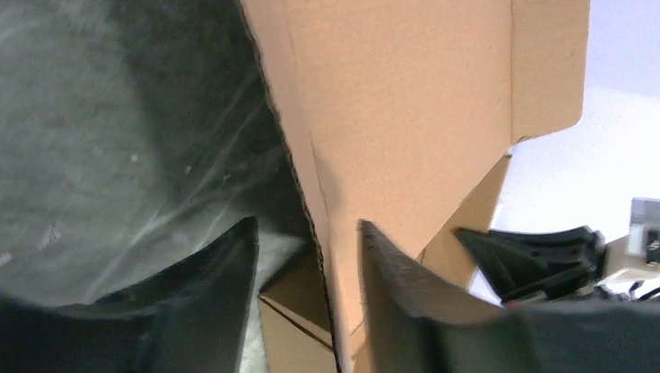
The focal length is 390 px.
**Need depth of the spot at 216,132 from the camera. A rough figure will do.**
15 centimeters.

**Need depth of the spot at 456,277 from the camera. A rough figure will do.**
45 centimeters.

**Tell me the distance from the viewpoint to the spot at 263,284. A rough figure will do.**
22 centimeters.

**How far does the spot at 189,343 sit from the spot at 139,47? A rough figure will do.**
9 centimeters.

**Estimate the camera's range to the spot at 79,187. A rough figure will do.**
12 centimeters.

